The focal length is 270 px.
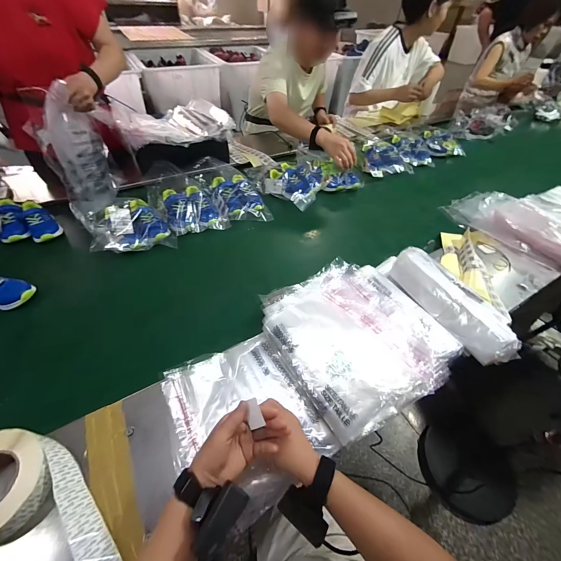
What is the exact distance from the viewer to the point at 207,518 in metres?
0.303

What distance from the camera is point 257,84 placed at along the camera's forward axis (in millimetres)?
1328

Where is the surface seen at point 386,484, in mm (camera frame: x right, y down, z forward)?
(404, 780, 1016)

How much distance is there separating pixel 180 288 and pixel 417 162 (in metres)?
1.158

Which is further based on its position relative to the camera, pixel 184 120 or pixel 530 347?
pixel 530 347

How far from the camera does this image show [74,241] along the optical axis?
0.844 m

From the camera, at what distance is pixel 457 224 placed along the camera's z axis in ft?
3.015

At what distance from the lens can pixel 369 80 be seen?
1.417 m

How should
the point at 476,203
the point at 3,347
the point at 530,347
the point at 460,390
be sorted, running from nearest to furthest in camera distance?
the point at 3,347 → the point at 476,203 → the point at 460,390 → the point at 530,347

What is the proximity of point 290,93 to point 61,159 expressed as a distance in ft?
3.116

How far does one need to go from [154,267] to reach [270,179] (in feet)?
1.821

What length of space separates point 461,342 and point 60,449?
74.0cm

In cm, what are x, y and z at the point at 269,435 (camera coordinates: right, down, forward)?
(-1.6, 22.7, 38.8)

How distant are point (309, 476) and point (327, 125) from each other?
145.4cm

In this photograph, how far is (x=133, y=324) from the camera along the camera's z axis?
99.5 cm

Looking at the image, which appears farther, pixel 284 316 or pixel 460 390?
pixel 460 390

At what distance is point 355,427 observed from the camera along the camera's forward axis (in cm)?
44.1

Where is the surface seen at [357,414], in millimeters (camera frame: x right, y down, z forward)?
(129, 226, 449)

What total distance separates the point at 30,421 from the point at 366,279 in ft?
3.219

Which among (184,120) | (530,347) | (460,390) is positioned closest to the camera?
(184,120)

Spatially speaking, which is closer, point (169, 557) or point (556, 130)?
point (169, 557)

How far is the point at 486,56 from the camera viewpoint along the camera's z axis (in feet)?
5.969

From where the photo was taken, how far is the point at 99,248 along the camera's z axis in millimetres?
705
